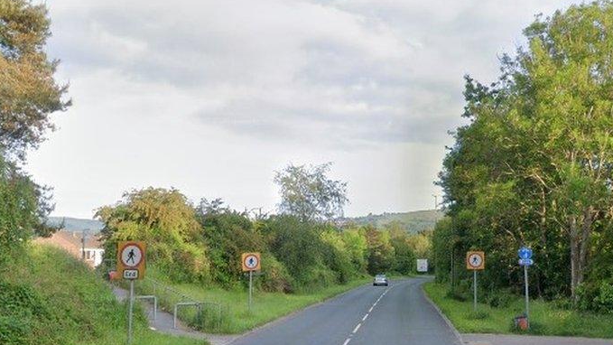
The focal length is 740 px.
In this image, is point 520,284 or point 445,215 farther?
point 445,215

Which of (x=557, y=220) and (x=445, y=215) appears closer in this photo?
(x=557, y=220)

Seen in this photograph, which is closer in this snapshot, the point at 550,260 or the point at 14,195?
the point at 14,195

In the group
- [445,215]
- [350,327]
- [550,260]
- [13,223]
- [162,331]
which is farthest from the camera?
[445,215]

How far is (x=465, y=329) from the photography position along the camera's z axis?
90.5 ft

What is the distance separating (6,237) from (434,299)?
1536 inches

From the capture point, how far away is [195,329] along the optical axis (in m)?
27.4

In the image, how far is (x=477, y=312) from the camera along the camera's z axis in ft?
106

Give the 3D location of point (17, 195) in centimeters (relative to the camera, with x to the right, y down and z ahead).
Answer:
(-770, 61, 2025)

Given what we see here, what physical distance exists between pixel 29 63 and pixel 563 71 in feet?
70.8

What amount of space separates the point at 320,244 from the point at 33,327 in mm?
45707

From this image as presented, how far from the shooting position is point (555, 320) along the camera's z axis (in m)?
28.1

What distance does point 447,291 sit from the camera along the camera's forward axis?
197 feet

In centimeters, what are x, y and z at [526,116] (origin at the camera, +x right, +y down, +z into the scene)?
(982, -247, 3232)

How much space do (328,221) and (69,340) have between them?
57623 mm

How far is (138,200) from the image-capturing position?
42.4m

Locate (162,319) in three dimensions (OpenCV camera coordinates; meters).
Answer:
(-5.53, 5.67, 29.05)

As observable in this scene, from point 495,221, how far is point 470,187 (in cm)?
329

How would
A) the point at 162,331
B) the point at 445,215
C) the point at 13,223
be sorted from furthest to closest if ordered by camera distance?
the point at 445,215 → the point at 162,331 → the point at 13,223

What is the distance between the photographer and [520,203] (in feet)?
116

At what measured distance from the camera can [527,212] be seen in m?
37.0

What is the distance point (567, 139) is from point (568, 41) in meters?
4.44

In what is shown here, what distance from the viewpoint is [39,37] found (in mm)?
27997
